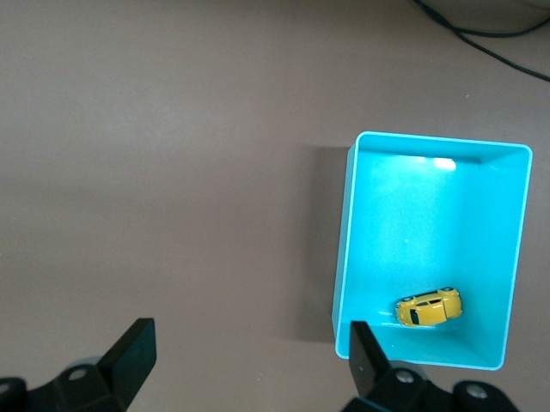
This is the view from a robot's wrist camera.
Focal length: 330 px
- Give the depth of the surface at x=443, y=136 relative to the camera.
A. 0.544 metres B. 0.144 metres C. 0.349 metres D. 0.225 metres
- A
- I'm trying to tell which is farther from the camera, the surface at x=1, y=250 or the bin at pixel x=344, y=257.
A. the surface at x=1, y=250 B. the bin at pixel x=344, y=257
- A
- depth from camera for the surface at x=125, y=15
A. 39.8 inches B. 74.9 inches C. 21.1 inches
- C
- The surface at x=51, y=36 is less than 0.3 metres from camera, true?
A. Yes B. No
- B
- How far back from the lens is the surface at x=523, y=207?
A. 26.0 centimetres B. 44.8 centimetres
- B
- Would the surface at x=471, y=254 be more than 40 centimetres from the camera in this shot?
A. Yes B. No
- A
